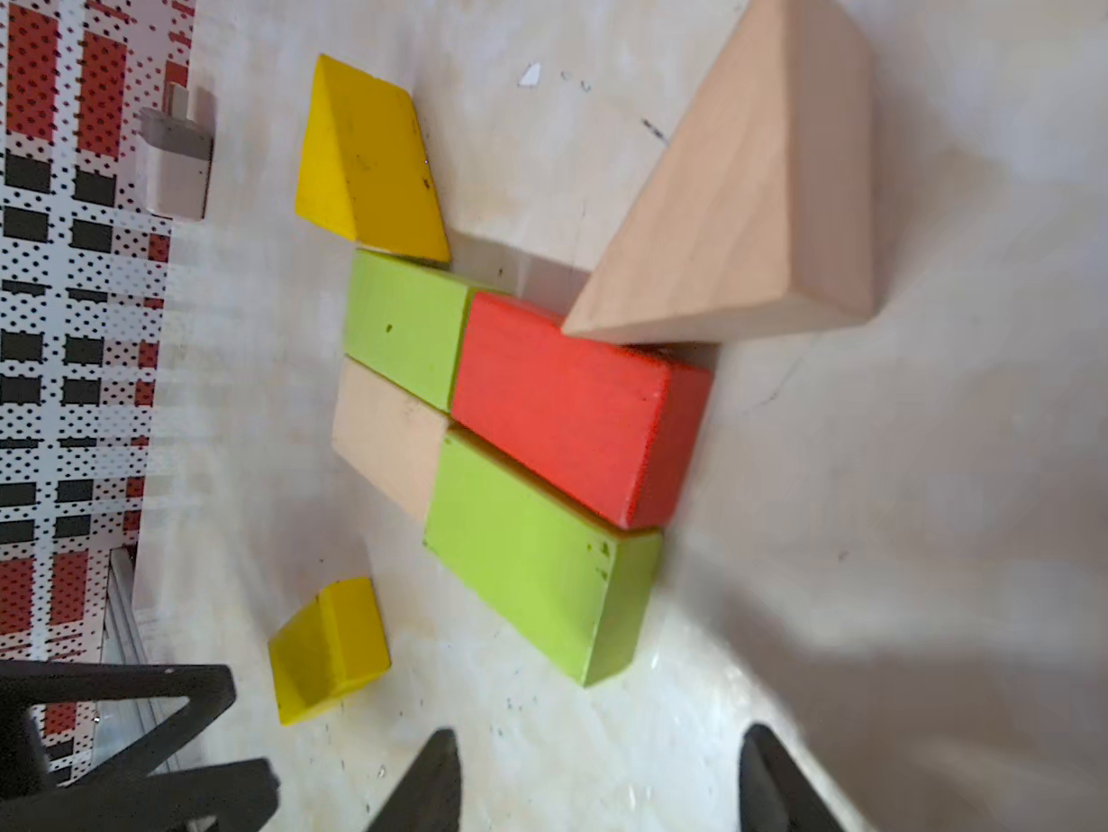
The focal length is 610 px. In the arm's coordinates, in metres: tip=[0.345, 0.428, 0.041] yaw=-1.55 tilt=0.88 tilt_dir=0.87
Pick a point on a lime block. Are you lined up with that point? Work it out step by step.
Lime block: pixel (536, 578)
Going straight down, the gripper lands at: (693, 717)
Error right in the picture ≈ -0.029 m
Error up in the picture ≈ 0.023 m
Picture right, in the arm's axes = (cos(yaw), sin(yaw)) = (cos(-1.55), sin(-1.55)) = (0.021, -1.000)
Picture up, in the arm's axes = (-sin(yaw), cos(yaw)) = (1.000, 0.021)
Move = error right · picture right + error up · picture up = -0.029 · (0.021, -1.000) + 0.023 · (1.000, 0.021) = (0.022, 0.029) m
Target = tip + move = (0.345, 0.428) + (0.022, 0.029) = (0.367, 0.457) m
Distance to move = √(0.022² + 0.029²) = 0.036 m
Lined up (within 0.02 m)? 0.036 ≥ 0.02, so no
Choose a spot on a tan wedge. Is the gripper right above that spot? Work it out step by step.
Tan wedge: pixel (743, 204)
Going straight down, the gripper lands at: (693, 717)
Error right in the picture ≈ 0.030 m
Error up in the picture ≈ 0.075 m
Picture right, in the arm's axes = (cos(yaw), sin(yaw)) = (cos(-1.55), sin(-1.55)) = (0.021, -1.000)
Picture up, in the arm's axes = (-sin(yaw), cos(yaw)) = (1.000, 0.021)
Move = error right · picture right + error up · picture up = 0.030 · (0.021, -1.000) + 0.075 · (1.000, 0.021) = (0.076, -0.028) m
Target = tip + move = (0.345, 0.428) + (0.076, -0.028) = (0.421, 0.400) m
Distance to move = √(0.076² + (-0.028)²) = 0.081 m
Lined up (within 0.02 m)? 0.081 ≥ 0.02, so no
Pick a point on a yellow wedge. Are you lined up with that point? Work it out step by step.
Yellow wedge: pixel (369, 163)
Going straight down, the gripper lands at: (693, 717)
Error right in the picture ≈ -0.086 m
Error up in the picture ≈ 0.121 m
Picture right, in the arm's axes = (cos(yaw), sin(yaw)) = (cos(-1.55), sin(-1.55)) = (0.021, -1.000)
Picture up, in the arm's axes = (-sin(yaw), cos(yaw)) = (1.000, 0.021)
Move = error right · picture right + error up · picture up = -0.086 · (0.021, -1.000) + 0.121 · (1.000, 0.021) = (0.119, 0.089) m
Target = tip + move = (0.345, 0.428) + (0.119, 0.089) = (0.464, 0.517) m
Distance to move = √(0.119² + 0.089²) = 0.149 m
Lined up (within 0.02 m)? 0.149 ≥ 0.02, so no
